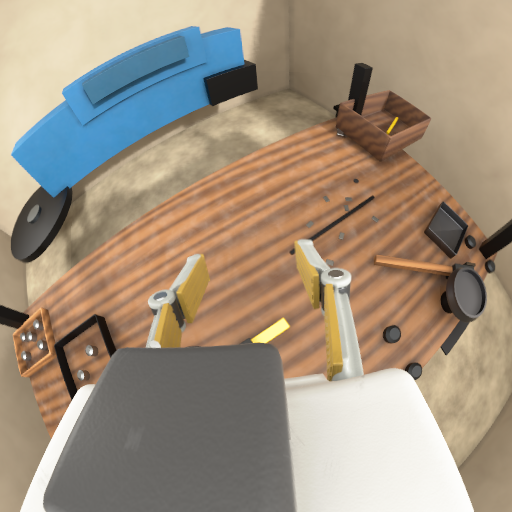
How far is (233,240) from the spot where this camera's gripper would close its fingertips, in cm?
47.9

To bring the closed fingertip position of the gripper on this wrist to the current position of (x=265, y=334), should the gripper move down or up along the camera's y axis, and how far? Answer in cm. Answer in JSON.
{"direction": "down", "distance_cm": 16.7}

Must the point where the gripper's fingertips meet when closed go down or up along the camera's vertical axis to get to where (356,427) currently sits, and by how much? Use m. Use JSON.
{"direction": "down", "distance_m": 0.023}

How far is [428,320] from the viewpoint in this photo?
50.6 centimetres

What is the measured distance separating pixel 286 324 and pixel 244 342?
0.339 feet

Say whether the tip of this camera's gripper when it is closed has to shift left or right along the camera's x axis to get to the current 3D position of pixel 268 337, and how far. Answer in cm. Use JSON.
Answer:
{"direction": "right", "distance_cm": 3.2}

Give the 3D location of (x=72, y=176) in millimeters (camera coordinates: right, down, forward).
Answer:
(-1218, -528, 1173)

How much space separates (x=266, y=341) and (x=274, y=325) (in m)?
0.041

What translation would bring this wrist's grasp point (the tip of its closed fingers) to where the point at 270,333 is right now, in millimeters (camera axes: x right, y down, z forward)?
(37, 164, 341)

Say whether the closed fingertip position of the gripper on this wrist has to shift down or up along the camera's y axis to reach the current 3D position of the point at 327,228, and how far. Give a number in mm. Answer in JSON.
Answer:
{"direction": "up", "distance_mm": 87}

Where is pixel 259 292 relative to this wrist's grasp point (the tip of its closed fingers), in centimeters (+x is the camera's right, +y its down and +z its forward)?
(1.3, 8.0, 40.9)

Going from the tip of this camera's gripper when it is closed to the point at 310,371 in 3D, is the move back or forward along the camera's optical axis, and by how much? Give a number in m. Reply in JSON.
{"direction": "forward", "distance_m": 0.321}

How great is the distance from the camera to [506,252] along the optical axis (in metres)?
1.021

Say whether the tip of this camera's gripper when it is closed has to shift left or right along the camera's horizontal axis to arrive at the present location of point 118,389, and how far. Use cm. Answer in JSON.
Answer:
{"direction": "left", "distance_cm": 1.7}

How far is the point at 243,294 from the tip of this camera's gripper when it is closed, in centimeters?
41.9

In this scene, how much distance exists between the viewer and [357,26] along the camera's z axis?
40.69 inches

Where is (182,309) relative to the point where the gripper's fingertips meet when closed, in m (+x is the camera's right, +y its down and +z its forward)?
(-0.041, 0.022, -0.035)

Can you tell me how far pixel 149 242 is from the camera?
2.185 feet

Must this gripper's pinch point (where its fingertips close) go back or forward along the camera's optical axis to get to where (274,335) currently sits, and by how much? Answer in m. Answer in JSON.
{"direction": "forward", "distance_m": 0.339}

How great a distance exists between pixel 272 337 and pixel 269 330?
0.018 m
